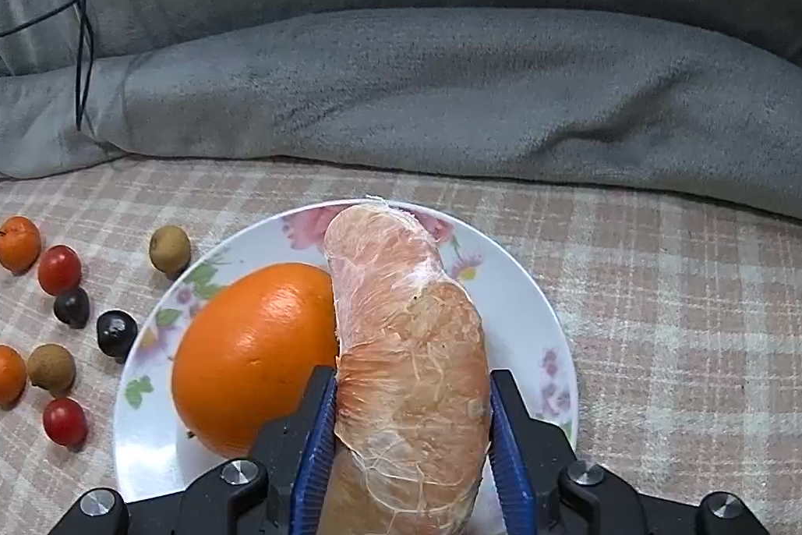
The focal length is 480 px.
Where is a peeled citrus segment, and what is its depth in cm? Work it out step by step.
Position in the image: (412, 367)
Edge pixels: (337, 400), (488, 409)
Apparent size = √((488 − 337)² + (409 − 400)²) = 151 px
Actual size ≈ 3.5 cm
Distance = focal length × actual size ÷ apparent size = 480 × 3.5 ÷ 151 = 11.1 cm
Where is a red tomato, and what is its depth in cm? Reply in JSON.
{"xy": [61, 416], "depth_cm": 18.4}
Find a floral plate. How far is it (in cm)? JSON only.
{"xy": [157, 458], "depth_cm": 16.2}
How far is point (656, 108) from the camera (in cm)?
20.6
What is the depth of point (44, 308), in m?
0.254
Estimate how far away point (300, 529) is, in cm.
6.8
